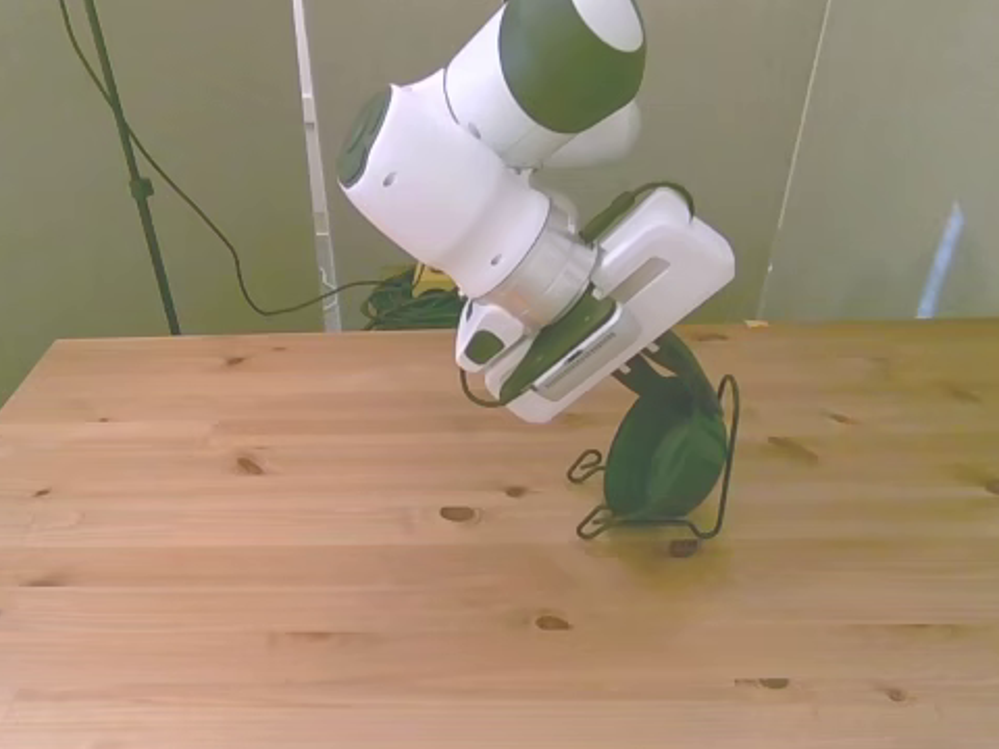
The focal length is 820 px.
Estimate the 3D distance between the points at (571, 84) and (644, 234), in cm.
10.8
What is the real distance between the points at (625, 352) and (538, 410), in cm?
8.4
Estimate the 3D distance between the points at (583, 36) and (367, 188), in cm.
15.5
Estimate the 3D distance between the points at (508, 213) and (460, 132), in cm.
6.0
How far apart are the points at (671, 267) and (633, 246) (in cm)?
3.0
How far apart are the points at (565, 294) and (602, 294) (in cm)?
3.9
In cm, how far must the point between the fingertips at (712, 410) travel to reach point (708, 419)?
1.2
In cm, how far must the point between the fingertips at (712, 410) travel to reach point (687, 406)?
2.7
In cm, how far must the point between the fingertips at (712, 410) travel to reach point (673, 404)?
3.7
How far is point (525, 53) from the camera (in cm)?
48.8
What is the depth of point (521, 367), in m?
0.62
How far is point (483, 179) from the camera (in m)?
0.52
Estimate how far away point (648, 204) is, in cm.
53.6
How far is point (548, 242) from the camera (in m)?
0.54
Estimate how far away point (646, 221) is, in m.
0.53
